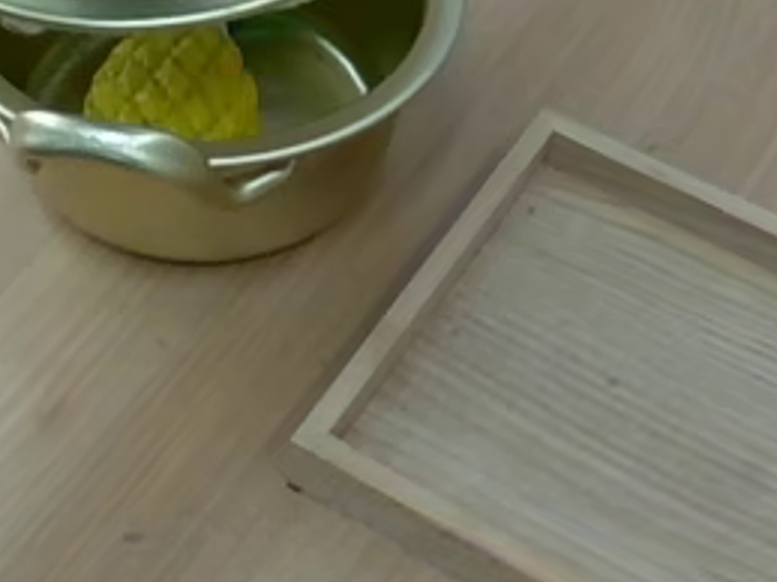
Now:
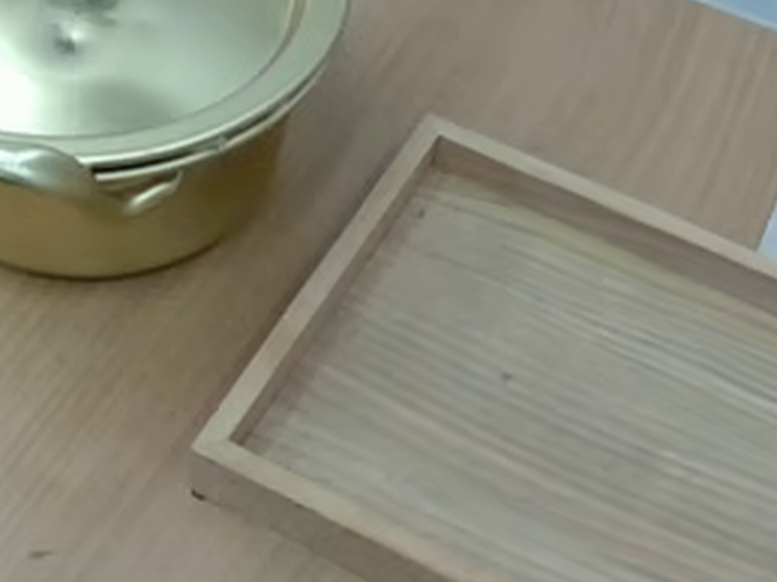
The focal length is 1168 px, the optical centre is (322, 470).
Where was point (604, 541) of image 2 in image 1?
[707, 556]
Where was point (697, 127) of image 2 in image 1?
out of view
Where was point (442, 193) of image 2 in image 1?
[554, 190]
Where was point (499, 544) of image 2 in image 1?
[598, 553]
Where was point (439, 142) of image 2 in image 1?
[553, 138]
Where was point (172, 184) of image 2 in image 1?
[284, 172]
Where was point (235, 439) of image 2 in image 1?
[335, 432]
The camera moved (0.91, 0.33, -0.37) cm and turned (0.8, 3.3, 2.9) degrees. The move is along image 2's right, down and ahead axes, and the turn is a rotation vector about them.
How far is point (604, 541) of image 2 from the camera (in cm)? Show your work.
Match in image 1: (707, 556)
Lens distortion: small
Without the rotation = (707, 556) rotated by (-0.8, -3.3, -2.9) degrees = (638, 553)
Disparity in x = 638 - 604 = 34 px
Pixels from centre = 638 - 322 = 316 px
Depth = (focal length * move right - pixels from centre * move ahead) / disparity = (1168 * 0.91 - 316 * (-0.37)) / 34 = (1062.88 - (-116.92)) / 34 = 1179.8 / 34 = 34.7 cm
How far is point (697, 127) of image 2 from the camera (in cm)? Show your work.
Match in image 1: out of view, so can't triangulate
Estimated depth: about 44.5 cm
